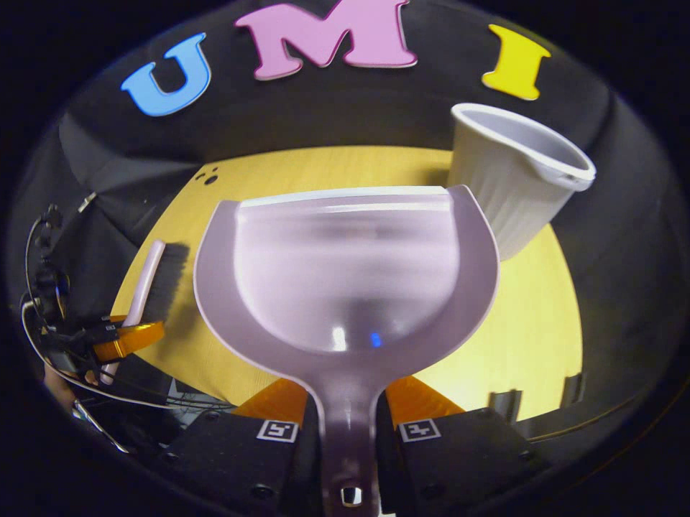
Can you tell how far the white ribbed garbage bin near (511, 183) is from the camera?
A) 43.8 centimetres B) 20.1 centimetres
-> B
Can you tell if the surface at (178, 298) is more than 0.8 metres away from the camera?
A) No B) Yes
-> A
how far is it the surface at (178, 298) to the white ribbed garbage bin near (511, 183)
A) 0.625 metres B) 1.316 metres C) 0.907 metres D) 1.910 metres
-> A
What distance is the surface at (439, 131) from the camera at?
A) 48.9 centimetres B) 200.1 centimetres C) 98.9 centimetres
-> A
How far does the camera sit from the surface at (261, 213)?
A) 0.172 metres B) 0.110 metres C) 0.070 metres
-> A
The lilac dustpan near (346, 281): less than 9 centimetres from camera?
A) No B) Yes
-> A
